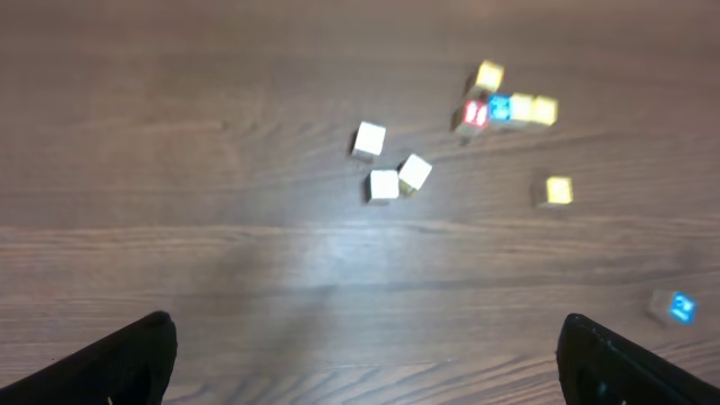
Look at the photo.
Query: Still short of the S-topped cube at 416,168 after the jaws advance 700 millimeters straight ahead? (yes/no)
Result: no
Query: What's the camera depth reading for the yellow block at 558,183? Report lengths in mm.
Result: 447 millimeters
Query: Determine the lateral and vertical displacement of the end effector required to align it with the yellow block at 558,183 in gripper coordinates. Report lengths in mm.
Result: right by 242 millimeters / down by 103 millimeters
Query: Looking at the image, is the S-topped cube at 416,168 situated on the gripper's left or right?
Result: right
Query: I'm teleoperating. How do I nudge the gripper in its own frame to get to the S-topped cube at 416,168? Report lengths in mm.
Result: right by 63 millimeters / down by 76 millimeters / forward by 324 millimeters
